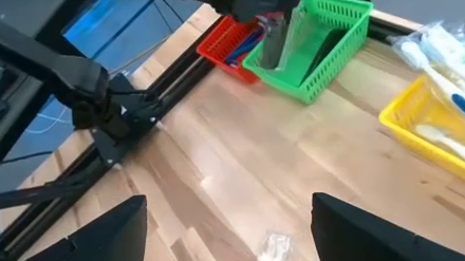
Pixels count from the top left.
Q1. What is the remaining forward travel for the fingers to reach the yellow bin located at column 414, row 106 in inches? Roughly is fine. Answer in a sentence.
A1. For the fingertips to be even with the yellow bin located at column 414, row 106, the arm must advance 10 inches.

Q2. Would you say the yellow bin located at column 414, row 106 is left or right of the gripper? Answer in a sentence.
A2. The yellow bin located at column 414, row 106 is positioned to the gripper's right.

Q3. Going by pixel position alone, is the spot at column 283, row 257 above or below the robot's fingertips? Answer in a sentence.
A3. In the 2D image, the spot at column 283, row 257 is below the robot's fingertips.

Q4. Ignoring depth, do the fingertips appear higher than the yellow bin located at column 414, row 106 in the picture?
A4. No.

